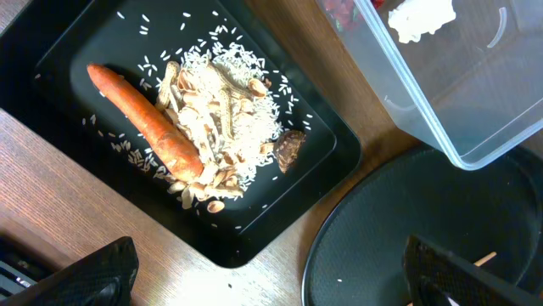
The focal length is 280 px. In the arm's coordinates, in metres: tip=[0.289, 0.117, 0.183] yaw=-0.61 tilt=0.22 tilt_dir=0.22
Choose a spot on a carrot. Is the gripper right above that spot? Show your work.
Carrot: pixel (176, 151)
Where the gripper would land: (244, 135)
Offset right in the picture ≈ -0.061 m
Offset up in the picture ≈ -0.010 m
Picture right, in the arm's axes = (cos(yaw), sin(yaw)) = (cos(-0.61), sin(-0.61)) = (0.820, -0.573)
Picture up, in the arm's axes = (-sin(yaw), cos(yaw)) = (0.573, 0.820)
Move = offset right * picture right + offset up * picture up = -0.061 * (0.820, -0.573) + (-0.010) * (0.573, 0.820) = (-0.056, 0.027) m
New position = tip + move = (0.289, 0.117) + (-0.056, 0.027) = (0.233, 0.144) m
Distance to move = sqrt((-0.056)^2 + 0.027^2) = 0.062 m
Lined up (within 0.02 m)? 0.062 >= 0.02, so no
